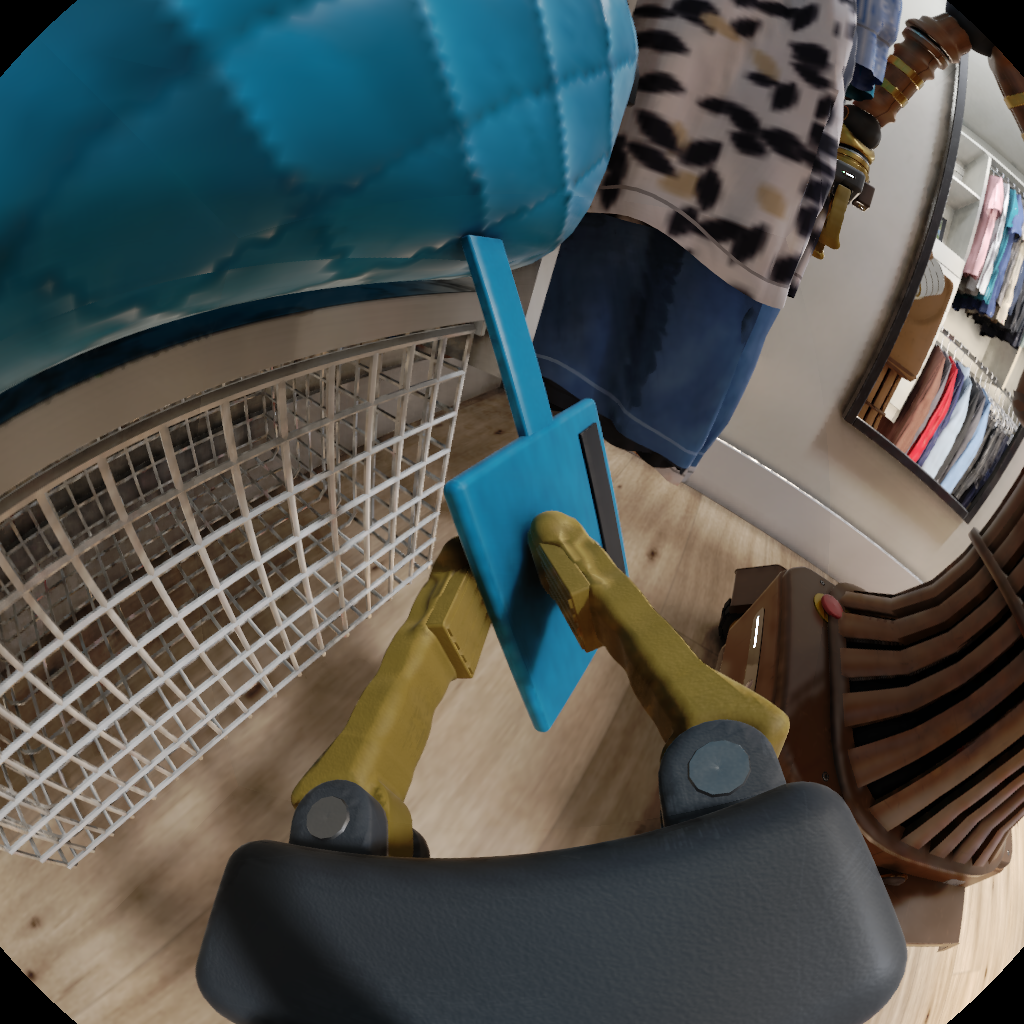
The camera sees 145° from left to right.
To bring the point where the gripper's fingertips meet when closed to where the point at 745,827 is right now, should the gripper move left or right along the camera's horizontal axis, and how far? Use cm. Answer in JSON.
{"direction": "right", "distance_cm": 2.3}

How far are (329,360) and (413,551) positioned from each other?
8.17 inches

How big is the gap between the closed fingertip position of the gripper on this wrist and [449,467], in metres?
0.58

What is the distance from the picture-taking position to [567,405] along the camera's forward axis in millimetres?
483

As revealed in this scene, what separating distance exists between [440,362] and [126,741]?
37.8 cm

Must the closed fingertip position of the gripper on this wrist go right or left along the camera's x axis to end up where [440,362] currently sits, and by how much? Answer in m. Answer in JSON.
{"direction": "left", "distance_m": 0.045}

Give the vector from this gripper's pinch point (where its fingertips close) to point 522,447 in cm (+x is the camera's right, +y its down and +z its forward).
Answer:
(0.2, -3.7, -0.8)

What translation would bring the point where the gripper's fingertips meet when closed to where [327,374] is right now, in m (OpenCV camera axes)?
(-0.086, -0.080, 0.032)

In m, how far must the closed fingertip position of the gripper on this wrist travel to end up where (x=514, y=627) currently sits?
0.02

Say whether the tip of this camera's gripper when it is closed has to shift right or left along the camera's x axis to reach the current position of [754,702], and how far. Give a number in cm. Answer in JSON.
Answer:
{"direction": "right", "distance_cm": 3.9}

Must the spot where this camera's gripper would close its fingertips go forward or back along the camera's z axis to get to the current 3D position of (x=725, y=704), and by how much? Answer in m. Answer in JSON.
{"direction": "back", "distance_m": 0.080}

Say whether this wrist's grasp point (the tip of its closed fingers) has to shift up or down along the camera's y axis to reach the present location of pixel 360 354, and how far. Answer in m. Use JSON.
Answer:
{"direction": "up", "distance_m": 0.091}

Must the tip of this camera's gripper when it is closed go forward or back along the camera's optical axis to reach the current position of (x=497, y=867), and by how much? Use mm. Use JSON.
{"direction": "back", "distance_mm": 102}

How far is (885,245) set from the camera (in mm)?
399

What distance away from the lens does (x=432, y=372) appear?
10.85 inches

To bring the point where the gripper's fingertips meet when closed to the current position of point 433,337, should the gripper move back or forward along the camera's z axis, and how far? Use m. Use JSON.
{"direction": "forward", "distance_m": 0.077}

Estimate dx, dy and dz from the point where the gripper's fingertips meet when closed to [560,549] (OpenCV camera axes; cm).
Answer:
(1.3, -0.6, -2.3)

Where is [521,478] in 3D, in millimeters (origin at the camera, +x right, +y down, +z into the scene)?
(3, -10, 126)

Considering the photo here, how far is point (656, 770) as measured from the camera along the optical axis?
36.6 centimetres

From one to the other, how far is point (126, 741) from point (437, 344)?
0.40 m
